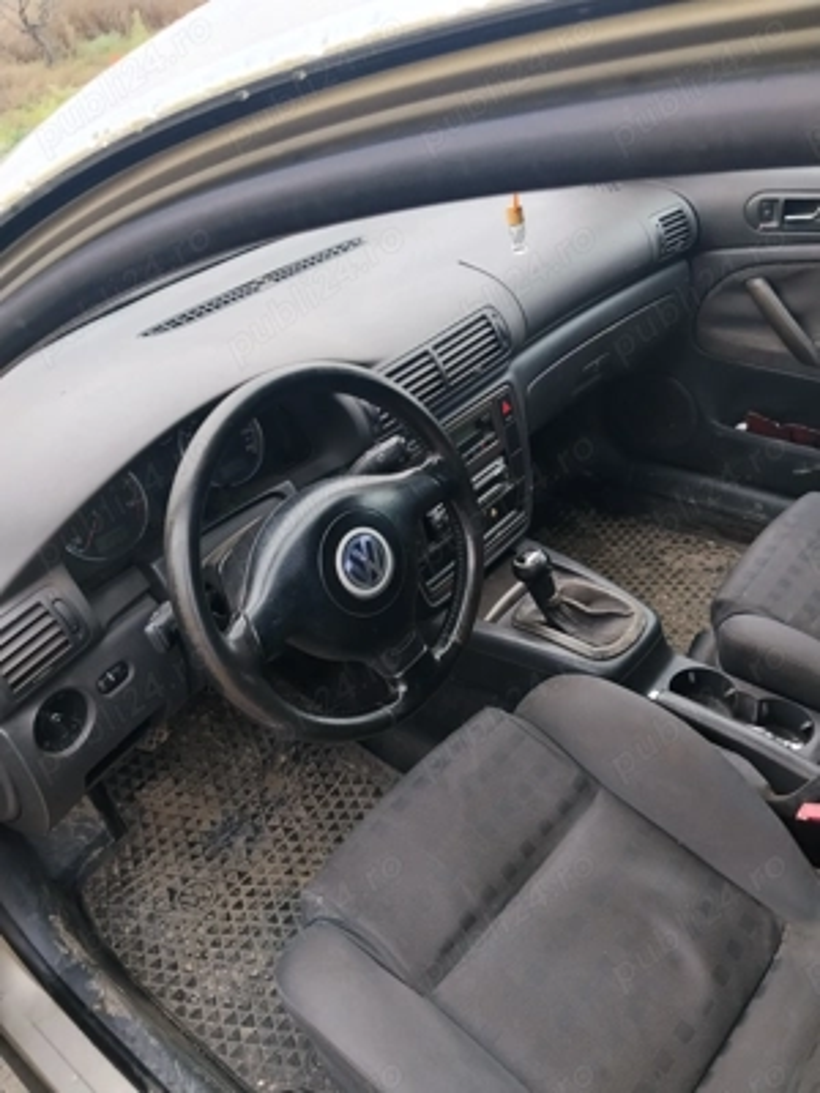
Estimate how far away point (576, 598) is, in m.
1.20
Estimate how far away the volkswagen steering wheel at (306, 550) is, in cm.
93.5
